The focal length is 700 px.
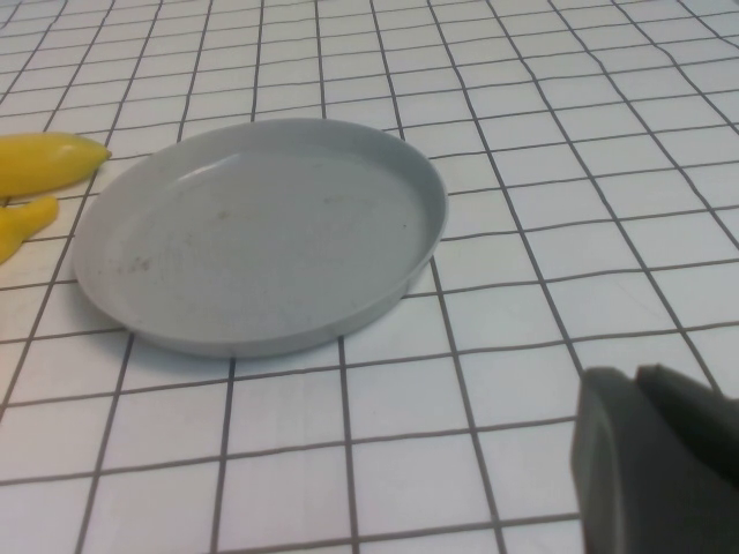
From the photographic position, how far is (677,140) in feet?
1.36

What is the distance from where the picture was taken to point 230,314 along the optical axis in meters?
0.32

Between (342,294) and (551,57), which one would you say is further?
(551,57)

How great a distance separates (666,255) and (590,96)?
16.8cm

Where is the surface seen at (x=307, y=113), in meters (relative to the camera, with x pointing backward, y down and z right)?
(-0.475, -0.121, -0.040)

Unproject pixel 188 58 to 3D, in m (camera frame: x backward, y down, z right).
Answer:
(-0.565, -0.187, -0.143)

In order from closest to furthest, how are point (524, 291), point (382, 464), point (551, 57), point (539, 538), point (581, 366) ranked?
point (539, 538) → point (382, 464) → point (581, 366) → point (524, 291) → point (551, 57)

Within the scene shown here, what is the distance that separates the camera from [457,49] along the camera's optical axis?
0.54 metres

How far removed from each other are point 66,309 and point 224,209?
9.8 cm

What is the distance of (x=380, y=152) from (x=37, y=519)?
25.6 centimetres

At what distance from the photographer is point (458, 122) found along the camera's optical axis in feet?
1.48

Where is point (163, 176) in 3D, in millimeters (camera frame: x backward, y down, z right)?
(-402, -66, -116)

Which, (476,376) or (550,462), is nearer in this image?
(550,462)

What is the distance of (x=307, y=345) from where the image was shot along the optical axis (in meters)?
0.30

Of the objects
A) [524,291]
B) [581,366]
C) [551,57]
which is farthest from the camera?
[551,57]

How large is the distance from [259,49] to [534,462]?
16.90 inches

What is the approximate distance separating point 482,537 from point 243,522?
0.08 m

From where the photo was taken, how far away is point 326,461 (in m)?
0.27

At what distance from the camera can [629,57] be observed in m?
0.50

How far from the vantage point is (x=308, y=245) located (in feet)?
1.18

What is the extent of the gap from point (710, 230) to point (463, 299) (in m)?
0.13

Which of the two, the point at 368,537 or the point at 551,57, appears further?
the point at 551,57

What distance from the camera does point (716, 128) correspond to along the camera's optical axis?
422 millimetres
